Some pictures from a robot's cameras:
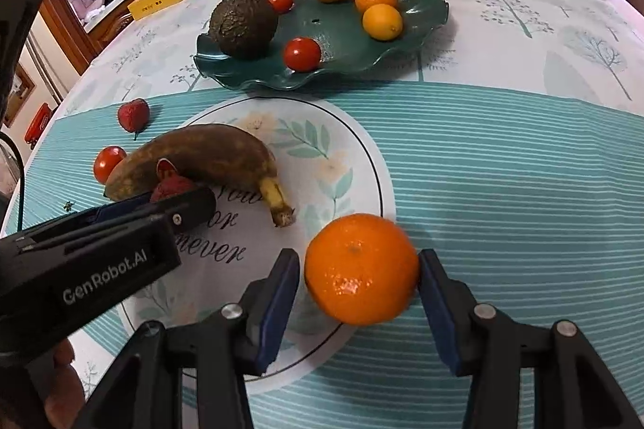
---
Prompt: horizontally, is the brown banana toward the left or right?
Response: Left

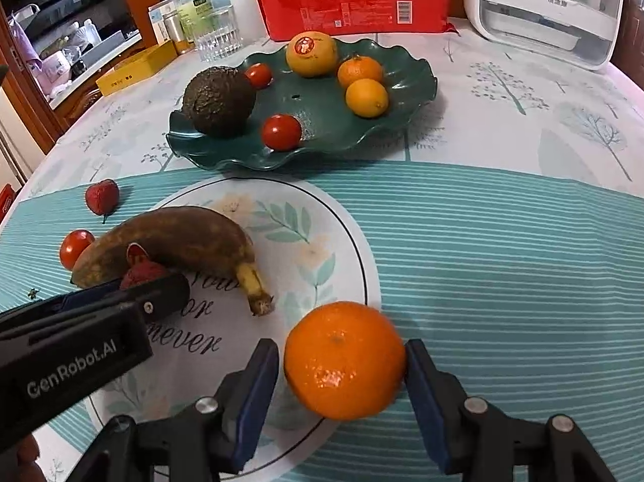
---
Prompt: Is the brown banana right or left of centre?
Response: Left

